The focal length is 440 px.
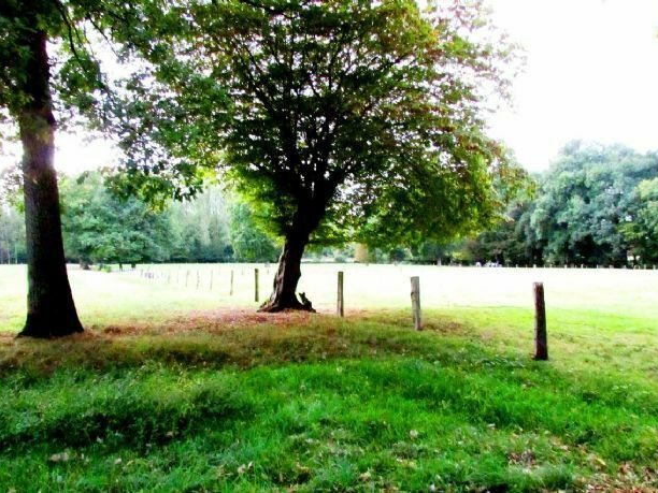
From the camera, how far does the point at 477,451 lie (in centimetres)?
495

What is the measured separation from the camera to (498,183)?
47.3 ft

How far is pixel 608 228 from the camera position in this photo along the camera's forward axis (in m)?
69.0

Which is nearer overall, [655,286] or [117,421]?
[117,421]

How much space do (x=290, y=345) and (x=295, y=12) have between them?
7746 millimetres

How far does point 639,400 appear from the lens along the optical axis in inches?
270

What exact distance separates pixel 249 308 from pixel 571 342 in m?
11.3

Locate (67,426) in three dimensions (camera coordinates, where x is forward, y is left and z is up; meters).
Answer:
(5.10, 3.07, -2.12)

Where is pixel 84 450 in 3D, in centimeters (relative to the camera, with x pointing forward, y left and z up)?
(481, 270, -226)

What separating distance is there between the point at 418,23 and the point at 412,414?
355 inches

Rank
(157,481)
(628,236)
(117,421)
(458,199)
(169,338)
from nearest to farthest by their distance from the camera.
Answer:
(157,481), (117,421), (169,338), (458,199), (628,236)

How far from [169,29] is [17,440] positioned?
733 centimetres

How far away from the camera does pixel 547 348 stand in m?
10.2

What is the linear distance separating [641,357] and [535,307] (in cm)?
309

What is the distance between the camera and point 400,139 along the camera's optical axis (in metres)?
12.6

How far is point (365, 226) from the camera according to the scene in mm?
17859

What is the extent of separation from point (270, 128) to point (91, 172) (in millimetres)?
5368

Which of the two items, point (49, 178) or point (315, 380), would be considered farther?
point (49, 178)

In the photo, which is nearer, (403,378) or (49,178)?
(403,378)

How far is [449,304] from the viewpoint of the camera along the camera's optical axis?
2132cm

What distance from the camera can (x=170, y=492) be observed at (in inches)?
157

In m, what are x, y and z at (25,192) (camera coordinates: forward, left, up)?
(9.43, 6.60, 1.17)

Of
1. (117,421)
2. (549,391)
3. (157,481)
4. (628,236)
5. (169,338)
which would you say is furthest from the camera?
(628,236)
